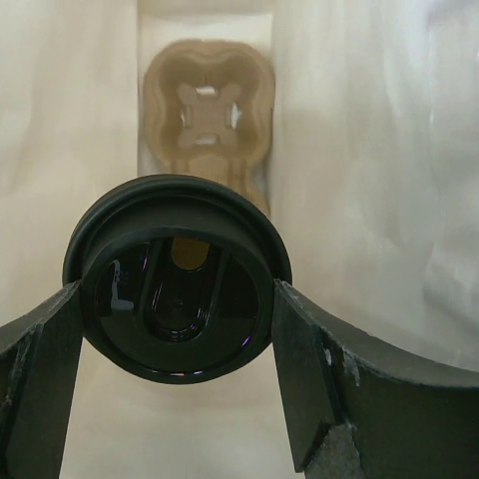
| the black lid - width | 78 millimetres |
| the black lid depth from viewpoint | 140 millimetres |
